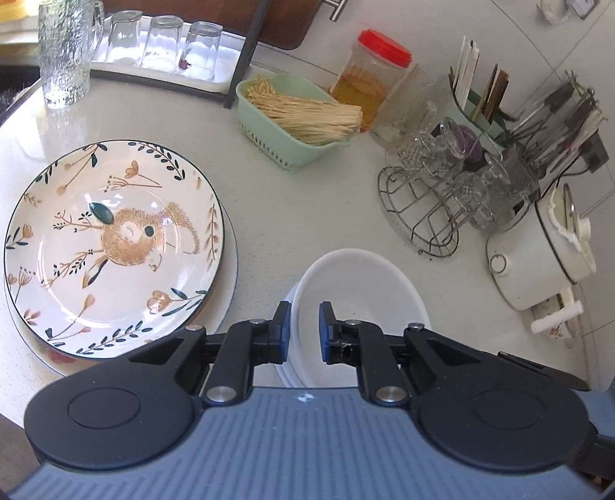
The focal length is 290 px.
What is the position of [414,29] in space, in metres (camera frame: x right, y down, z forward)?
(0.180, -0.355, 0.364)

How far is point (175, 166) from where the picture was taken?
0.728 feet

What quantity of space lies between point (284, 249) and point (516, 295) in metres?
0.406

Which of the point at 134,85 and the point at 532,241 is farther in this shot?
the point at 532,241

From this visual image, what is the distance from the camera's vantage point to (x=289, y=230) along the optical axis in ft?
0.972

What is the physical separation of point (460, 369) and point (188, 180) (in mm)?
226

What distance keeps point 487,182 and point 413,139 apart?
140mm

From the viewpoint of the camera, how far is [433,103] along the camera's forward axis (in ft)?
1.234

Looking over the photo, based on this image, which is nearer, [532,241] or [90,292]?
[90,292]

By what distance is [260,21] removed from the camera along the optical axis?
25.6cm

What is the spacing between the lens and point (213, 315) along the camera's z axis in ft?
0.610

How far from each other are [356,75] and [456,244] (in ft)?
0.994

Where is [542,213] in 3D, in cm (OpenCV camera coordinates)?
(37.7, -4.5, 35.0)

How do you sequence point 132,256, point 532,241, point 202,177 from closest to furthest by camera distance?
point 132,256, point 202,177, point 532,241

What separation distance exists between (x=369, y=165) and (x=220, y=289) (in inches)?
12.19

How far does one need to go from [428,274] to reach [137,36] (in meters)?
0.549

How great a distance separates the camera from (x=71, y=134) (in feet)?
0.756

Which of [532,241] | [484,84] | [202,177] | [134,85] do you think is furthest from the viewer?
[484,84]

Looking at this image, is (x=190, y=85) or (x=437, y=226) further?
(x=437, y=226)

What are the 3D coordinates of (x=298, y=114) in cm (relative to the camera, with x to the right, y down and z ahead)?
(-1.1, -14.4, 30.6)

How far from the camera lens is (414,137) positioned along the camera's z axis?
0.354 meters

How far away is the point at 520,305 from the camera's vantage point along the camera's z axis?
406mm

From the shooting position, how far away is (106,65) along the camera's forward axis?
11.20 inches
